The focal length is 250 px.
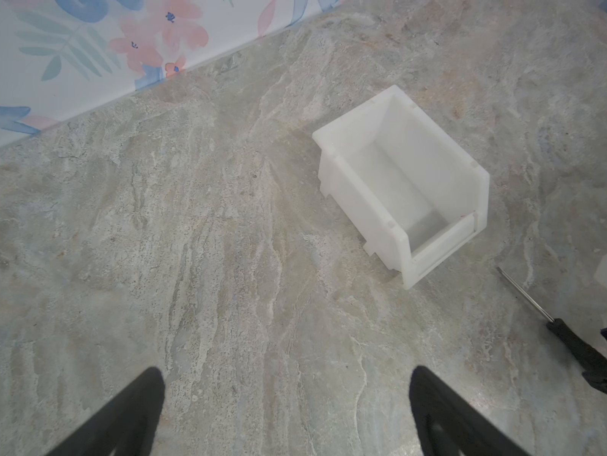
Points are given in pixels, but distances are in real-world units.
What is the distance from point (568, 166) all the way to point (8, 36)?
708 mm

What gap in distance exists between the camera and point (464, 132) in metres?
0.368

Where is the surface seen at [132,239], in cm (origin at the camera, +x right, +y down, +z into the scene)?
(-21.4, 1.3, 30.6)

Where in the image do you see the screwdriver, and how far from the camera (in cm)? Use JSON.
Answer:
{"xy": [574, 343], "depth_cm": 27.5}

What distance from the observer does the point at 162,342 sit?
10.58 inches

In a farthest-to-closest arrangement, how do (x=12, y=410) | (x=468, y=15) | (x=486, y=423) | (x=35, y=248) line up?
(x=468, y=15) > (x=35, y=248) > (x=12, y=410) > (x=486, y=423)

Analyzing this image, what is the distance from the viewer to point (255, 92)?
0.389m

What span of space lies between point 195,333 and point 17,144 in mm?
385

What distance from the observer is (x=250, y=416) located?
9.84 inches

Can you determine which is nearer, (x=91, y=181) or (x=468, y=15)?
(x=91, y=181)

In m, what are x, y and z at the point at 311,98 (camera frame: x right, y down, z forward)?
(0.011, -0.183, 0.386)

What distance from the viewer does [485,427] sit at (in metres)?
0.068

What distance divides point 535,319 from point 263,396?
0.298 meters

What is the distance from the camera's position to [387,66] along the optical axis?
0.409m

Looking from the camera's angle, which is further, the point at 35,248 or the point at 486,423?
the point at 35,248

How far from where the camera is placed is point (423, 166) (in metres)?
0.315

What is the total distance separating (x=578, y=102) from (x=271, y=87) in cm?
44.3

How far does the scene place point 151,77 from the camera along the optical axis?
389 millimetres
